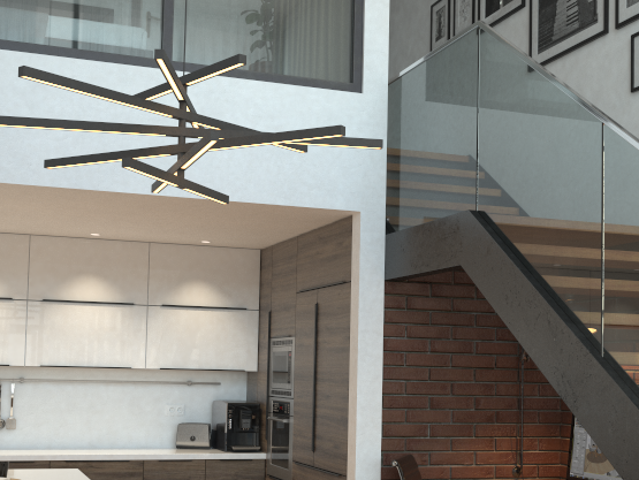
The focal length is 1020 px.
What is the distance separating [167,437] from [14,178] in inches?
123

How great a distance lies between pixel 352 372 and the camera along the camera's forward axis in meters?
5.93

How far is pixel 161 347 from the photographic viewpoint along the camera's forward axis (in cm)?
759

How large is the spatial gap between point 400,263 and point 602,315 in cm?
191

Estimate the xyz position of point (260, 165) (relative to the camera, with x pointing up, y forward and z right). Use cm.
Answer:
(42, 581, -33)

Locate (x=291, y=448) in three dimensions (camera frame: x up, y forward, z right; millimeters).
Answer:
(-1426, 6914, -189)

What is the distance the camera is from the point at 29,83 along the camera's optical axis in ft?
17.8

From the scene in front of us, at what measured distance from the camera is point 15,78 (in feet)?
17.8

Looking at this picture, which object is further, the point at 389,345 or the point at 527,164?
the point at 389,345

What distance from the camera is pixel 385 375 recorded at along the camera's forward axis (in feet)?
19.4

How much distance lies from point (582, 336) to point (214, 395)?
174 inches

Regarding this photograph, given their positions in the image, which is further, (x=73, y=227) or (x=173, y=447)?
(x=173, y=447)

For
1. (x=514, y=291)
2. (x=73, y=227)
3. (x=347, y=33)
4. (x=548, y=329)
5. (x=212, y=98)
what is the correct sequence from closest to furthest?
1. (x=548, y=329)
2. (x=514, y=291)
3. (x=212, y=98)
4. (x=347, y=33)
5. (x=73, y=227)

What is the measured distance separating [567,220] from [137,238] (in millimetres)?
3976

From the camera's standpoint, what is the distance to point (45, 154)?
5419 mm

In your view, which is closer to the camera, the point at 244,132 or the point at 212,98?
the point at 244,132

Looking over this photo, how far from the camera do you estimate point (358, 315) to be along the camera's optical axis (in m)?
5.91

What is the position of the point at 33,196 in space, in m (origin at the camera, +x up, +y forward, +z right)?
(0.24, 5.72, -1.59)

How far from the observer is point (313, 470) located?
6.46m

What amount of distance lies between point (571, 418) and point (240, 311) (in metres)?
2.76

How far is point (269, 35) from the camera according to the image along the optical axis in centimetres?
597

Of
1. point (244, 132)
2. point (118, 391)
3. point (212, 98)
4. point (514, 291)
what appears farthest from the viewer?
point (118, 391)

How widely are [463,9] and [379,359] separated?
128 inches
